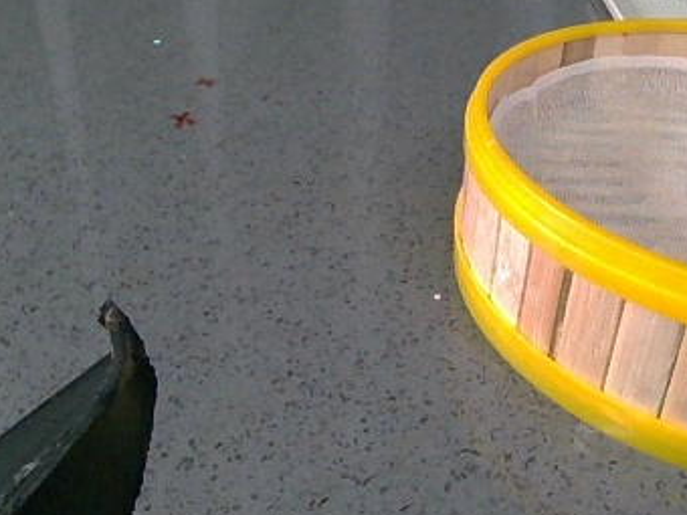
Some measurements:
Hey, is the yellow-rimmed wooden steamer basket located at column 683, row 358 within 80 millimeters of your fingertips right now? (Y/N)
N.
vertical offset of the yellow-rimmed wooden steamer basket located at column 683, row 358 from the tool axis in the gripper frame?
Down 80 millimeters.
